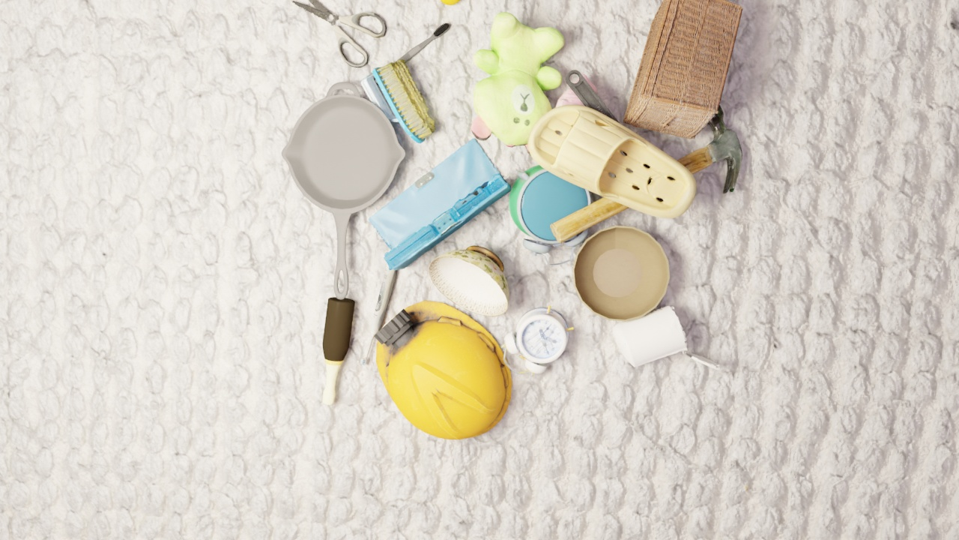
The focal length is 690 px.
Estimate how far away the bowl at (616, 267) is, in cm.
111.2
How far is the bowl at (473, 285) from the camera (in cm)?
111.4
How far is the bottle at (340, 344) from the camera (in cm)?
117.3
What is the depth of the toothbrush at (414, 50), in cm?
112.9
